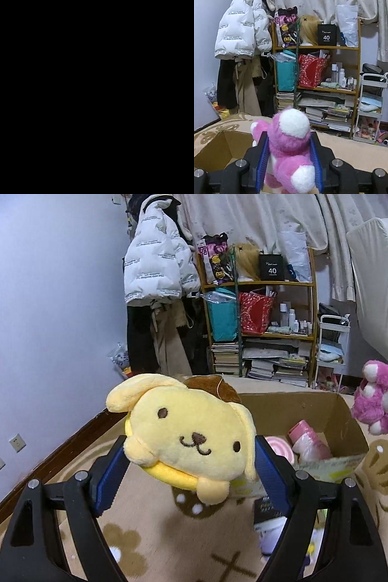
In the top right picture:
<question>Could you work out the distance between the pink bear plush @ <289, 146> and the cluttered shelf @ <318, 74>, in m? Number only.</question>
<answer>1.037</answer>
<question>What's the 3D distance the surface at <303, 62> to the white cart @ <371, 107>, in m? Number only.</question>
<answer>0.613</answer>
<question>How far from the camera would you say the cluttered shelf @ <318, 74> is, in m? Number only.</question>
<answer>1.087</answer>
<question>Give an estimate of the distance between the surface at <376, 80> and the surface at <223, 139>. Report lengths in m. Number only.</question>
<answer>0.946</answer>
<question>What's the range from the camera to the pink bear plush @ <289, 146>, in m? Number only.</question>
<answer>0.091</answer>
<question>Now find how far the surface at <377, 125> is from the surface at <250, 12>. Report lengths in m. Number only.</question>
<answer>1.387</answer>
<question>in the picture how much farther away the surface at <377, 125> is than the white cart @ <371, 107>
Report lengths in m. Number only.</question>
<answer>0.168</answer>
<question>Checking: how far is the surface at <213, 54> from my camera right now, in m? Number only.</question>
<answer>1.220</answer>
